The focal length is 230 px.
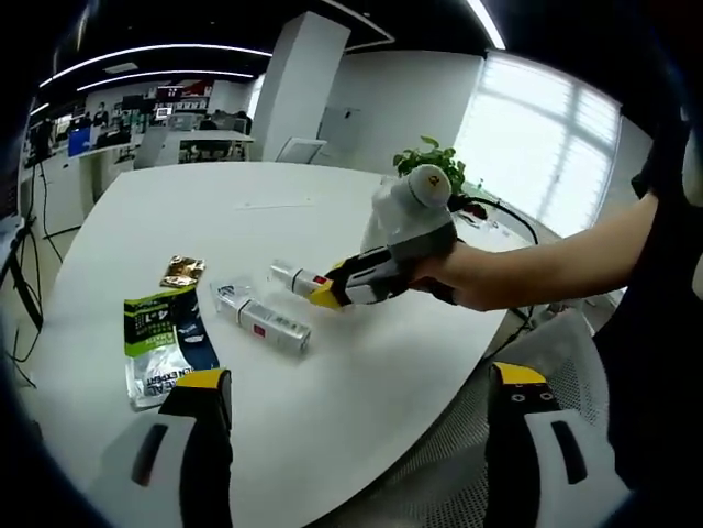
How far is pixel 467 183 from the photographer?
2289 mm

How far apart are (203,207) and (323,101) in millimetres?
2937

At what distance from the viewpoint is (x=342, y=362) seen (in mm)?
258

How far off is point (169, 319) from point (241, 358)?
4.28 inches

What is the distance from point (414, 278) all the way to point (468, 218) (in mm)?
1225

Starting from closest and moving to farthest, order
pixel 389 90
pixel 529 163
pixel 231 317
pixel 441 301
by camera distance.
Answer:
pixel 231 317, pixel 441 301, pixel 529 163, pixel 389 90

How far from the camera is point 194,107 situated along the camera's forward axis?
3599 millimetres

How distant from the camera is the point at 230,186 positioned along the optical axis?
0.639 m

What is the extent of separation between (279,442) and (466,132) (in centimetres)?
290.6

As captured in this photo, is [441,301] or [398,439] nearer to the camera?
[398,439]

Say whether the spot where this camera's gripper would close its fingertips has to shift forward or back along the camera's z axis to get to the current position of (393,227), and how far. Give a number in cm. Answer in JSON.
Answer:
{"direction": "forward", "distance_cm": 7.7}

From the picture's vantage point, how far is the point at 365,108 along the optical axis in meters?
2.872

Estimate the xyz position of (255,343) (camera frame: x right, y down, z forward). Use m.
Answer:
(-0.118, 0.093, 0.242)

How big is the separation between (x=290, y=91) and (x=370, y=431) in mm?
3144

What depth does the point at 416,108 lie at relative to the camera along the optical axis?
7.891ft

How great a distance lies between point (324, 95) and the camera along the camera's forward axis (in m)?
2.520

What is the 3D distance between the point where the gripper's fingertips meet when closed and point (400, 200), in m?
0.128

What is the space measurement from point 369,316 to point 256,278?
0.182 meters

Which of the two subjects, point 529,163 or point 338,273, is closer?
point 338,273

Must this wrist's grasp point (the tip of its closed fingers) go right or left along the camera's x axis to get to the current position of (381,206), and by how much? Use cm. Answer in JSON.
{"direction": "right", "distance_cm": 2.5}

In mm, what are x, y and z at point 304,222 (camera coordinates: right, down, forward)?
(-127, -99, 554)

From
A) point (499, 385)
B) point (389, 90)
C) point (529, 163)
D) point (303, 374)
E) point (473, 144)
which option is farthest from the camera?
point (389, 90)

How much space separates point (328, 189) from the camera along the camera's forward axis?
0.871m

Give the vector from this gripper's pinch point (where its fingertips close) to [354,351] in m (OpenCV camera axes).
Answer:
(-0.001, 0.059, 0.152)

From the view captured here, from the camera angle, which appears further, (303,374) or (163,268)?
(163,268)

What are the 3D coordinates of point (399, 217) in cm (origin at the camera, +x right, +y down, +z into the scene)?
(3.7, -4.0, 19.6)

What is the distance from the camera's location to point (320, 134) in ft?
11.561
